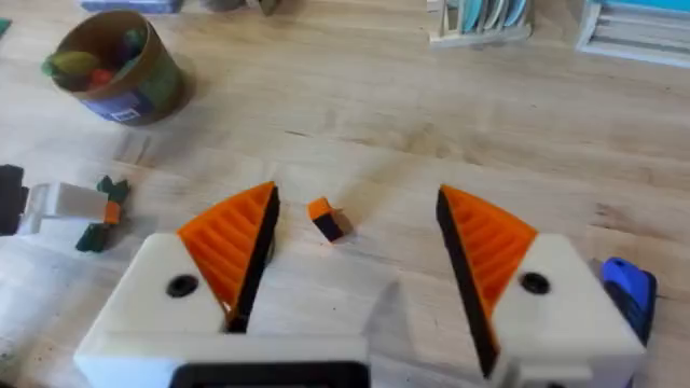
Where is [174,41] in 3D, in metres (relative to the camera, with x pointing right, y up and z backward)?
(-0.279, 0.234, -0.628)

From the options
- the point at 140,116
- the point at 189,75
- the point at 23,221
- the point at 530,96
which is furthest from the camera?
the point at 189,75

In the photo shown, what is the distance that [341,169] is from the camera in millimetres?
483

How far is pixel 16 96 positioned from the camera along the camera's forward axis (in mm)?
644

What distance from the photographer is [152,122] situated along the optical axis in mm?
565

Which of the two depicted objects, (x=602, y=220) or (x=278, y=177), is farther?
(x=278, y=177)

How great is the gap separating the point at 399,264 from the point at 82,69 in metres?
0.475

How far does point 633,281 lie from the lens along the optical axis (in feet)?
1.143

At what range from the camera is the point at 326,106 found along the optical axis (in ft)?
1.721

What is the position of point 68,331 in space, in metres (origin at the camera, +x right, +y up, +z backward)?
(-0.331, -0.169, -0.465)

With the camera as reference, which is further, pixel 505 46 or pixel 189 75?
pixel 189 75

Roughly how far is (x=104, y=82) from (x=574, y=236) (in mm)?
599

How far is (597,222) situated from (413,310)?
0.692 feet

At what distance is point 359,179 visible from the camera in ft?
1.557

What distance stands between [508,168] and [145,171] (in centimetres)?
46.6

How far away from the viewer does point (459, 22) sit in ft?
1.636

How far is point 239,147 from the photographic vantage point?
0.523m

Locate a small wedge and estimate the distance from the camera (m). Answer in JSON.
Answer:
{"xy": [327, 219], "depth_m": 0.385}
